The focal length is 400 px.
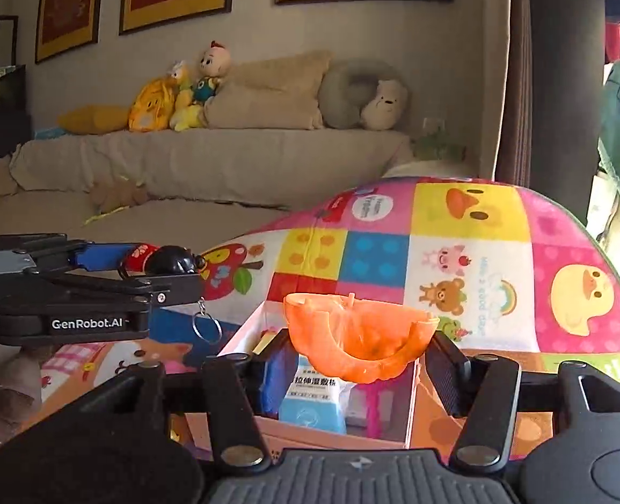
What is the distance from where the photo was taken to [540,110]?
2.833 ft

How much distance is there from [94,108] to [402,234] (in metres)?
1.700

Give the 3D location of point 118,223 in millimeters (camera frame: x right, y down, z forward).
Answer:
(-669, -94, 1278)

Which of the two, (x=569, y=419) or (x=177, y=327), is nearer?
(x=569, y=419)

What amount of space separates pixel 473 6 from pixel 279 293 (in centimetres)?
125.9

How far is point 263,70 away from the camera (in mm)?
1423

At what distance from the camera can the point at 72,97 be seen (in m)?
1.910

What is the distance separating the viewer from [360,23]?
131.6 centimetres

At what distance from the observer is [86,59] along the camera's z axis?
180.5 cm

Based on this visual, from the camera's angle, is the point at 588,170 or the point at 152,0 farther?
the point at 152,0

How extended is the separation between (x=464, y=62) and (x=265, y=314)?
1212 mm

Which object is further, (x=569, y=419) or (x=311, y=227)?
(x=311, y=227)

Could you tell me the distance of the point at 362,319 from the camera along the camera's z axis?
0.126 m

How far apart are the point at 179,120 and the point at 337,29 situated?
28.50 inches

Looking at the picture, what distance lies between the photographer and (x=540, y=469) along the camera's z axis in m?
0.047

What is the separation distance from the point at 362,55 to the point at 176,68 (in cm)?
83.1

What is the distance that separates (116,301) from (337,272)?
45.3 cm

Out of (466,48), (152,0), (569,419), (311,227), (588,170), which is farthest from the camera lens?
(152,0)

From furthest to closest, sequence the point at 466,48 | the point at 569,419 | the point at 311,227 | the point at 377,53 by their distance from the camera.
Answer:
the point at 377,53
the point at 466,48
the point at 311,227
the point at 569,419

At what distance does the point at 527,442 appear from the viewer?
1.073 feet

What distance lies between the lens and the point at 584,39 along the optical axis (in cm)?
80.5

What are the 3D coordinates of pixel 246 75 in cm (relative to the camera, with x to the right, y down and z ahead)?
(-26.3, -68.4, 144.6)

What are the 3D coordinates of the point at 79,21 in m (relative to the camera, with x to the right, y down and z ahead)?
(-1.384, -1.291, 1.741)
